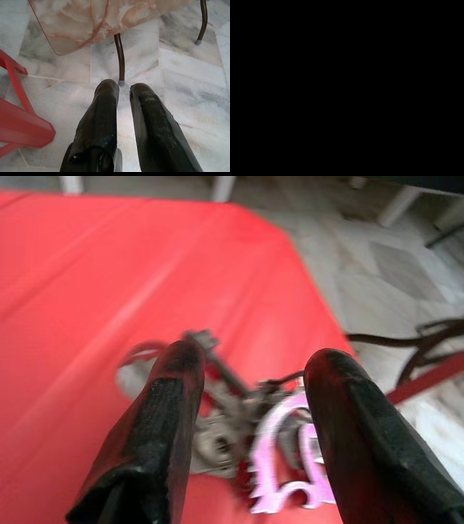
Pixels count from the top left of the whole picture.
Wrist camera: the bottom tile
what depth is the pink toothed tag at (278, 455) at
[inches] 5.8 in
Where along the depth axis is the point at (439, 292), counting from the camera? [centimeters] 116.0 cm
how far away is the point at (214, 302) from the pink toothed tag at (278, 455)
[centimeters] 9.8 cm
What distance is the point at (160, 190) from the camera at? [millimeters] 920 mm
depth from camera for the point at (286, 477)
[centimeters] 14.4 cm
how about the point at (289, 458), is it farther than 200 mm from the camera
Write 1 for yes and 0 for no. 0
